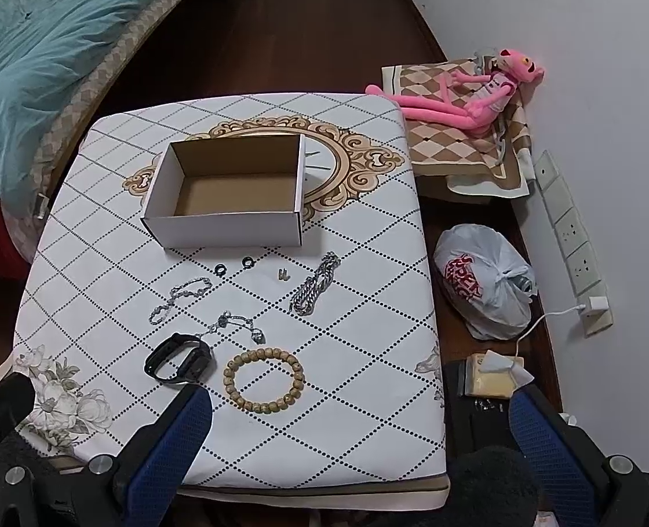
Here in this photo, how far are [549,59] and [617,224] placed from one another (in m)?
0.44

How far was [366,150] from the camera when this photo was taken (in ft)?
1.64

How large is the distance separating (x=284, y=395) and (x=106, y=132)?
0.56m

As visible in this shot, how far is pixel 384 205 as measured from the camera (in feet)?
1.49

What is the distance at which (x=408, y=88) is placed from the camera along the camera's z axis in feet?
3.01

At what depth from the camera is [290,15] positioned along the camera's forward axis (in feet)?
5.32

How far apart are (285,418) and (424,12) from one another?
1.94 m

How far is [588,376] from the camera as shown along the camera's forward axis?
572 millimetres

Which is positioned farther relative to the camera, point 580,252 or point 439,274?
point 439,274

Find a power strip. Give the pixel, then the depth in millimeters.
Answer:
[571,240], 642 millimeters

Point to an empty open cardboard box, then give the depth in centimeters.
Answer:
[229,200], 45.4 centimeters

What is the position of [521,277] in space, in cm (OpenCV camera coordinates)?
(43.2, 2.7, 70.0)

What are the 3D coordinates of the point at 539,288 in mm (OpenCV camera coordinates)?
(538, 58, 780)

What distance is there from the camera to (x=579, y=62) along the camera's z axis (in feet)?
1.73

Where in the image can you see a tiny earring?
[283,274]

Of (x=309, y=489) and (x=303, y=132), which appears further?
(x=303, y=132)

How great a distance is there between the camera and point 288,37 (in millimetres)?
1488

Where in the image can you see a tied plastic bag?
[487, 286]

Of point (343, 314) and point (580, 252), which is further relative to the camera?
point (580, 252)

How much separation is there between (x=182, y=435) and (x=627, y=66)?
77.7cm

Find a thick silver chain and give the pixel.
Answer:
[314, 284]

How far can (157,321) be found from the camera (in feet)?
1.24

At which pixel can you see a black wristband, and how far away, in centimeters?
(180, 359), 36.1 centimeters
